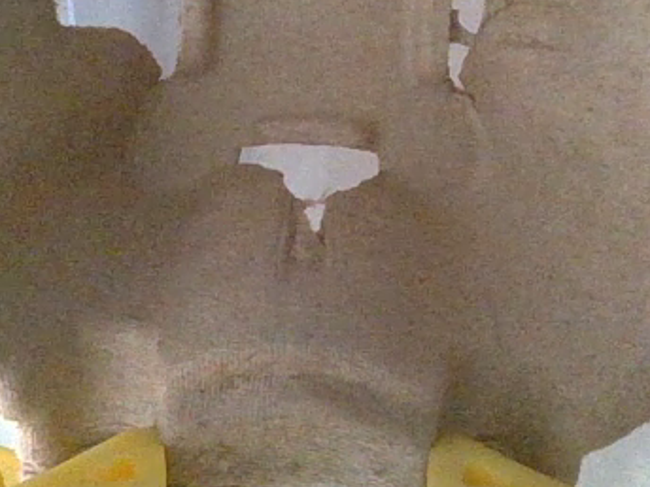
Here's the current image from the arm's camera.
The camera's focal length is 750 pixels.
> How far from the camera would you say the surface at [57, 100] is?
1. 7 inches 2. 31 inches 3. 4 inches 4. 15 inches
3
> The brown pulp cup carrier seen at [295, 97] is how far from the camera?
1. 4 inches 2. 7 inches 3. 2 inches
1
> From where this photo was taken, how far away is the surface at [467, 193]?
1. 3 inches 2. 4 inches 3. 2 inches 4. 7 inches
2
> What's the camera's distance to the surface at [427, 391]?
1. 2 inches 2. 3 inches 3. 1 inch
2
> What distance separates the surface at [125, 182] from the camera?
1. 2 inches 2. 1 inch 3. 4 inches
3
